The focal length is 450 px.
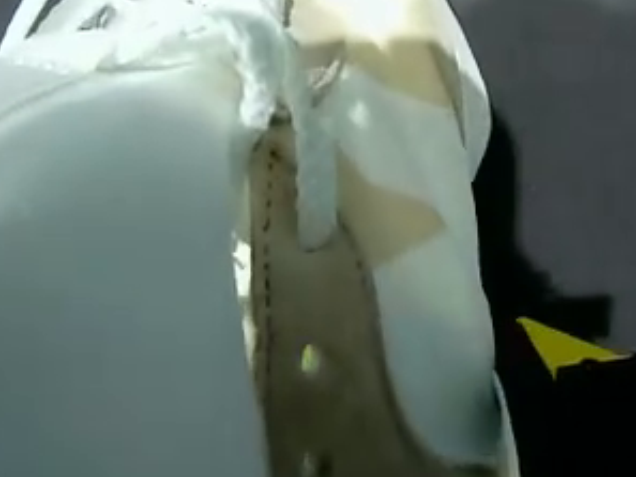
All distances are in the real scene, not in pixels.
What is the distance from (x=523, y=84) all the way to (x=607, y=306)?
0.084 m

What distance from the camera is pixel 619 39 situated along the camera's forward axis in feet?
0.386

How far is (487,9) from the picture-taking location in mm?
130

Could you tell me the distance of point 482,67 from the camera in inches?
5.30

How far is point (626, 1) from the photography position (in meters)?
0.114

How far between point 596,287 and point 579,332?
0.70 inches

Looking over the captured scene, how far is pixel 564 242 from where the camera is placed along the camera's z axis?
13.6 centimetres

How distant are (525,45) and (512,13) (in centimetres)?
1.2

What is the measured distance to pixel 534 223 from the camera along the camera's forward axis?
0.454 ft

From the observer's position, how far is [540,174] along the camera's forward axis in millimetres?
135

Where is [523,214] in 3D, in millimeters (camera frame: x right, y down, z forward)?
(67, -7, 139)

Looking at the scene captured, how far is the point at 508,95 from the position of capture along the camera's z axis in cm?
13.4

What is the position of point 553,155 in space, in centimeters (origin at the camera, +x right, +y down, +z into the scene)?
(7.7, -2.6, 13.2)

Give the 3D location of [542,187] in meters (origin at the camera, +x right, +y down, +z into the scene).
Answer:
(0.073, -0.016, 0.135)

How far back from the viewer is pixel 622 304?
0.437ft
